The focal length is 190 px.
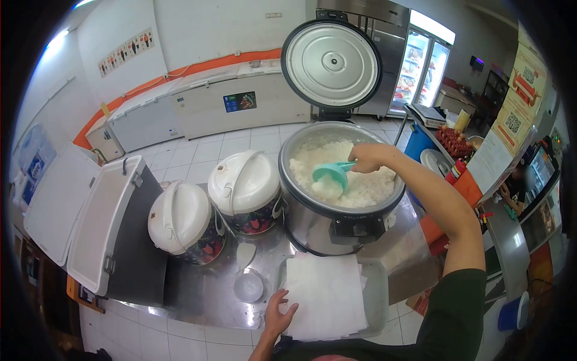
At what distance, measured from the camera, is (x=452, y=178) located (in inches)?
35.32

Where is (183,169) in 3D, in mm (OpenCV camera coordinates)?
(-1411, -262, 2082)

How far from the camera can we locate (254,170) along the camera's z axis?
607mm

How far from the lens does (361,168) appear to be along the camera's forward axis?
382 mm

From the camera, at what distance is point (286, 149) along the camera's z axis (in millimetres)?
509

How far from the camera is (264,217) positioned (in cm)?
60.5

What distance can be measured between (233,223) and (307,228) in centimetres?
25.0

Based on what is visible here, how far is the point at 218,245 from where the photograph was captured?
1.968 feet

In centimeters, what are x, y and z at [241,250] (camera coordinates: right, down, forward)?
(-19.0, 22.6, 65.4)

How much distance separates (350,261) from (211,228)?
0.491 metres

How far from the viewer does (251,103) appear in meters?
2.232

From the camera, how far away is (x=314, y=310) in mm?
508

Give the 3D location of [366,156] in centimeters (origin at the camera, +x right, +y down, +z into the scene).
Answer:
(15.5, -7.0, 36.1)

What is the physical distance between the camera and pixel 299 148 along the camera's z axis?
0.589 metres

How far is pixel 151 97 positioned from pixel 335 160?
304.8 cm

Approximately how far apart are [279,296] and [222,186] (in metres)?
0.372

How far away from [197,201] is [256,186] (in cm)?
19.9
